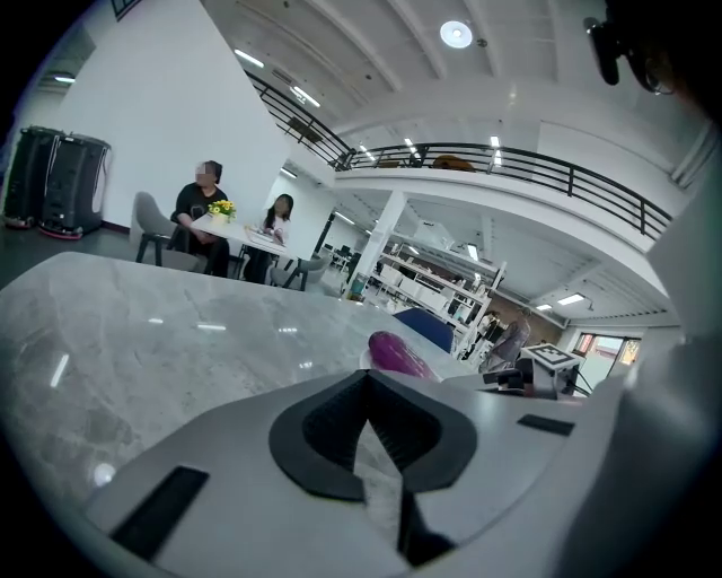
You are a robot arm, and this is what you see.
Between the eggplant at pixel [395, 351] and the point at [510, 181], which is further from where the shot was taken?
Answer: the point at [510, 181]
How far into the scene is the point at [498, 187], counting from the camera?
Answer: 182 centimetres
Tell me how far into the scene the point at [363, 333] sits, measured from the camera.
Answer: 54 centimetres
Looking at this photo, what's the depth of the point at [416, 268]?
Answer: 267 centimetres
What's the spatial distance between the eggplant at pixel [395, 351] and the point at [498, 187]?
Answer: 284 centimetres
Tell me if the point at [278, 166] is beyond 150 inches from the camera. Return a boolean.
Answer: false
